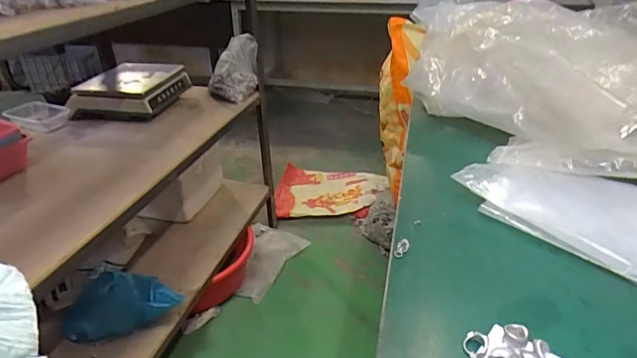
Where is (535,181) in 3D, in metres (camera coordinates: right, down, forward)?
(0.314, 0.004, 0.643)

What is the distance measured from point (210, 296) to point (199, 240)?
182mm

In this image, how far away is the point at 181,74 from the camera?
144.6 cm

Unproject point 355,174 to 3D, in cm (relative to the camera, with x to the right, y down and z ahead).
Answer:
(16.7, -2.0, 201.2)

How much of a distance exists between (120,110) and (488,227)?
3.674 ft

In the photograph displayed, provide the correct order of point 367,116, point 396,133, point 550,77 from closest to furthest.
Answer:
point 550,77 < point 396,133 < point 367,116

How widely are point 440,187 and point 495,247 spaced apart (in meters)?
0.15

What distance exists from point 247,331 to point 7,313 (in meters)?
1.21

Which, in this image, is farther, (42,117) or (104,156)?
(42,117)

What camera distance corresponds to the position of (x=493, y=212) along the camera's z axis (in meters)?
0.60

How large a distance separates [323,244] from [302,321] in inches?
15.90

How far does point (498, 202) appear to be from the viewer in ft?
2.04

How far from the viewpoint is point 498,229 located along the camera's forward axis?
58.6 cm

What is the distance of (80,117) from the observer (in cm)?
135.0

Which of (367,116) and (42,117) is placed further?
(367,116)

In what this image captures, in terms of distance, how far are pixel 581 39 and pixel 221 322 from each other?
1204 millimetres

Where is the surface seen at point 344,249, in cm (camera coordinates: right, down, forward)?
(9.9, 26.7, 167.9)

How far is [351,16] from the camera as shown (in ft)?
8.19

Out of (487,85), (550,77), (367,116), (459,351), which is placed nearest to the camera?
(459,351)

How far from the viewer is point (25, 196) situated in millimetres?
1039

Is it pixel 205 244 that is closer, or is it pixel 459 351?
pixel 459 351

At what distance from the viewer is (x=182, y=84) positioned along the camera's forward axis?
1.47 metres

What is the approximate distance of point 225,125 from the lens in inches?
45.24
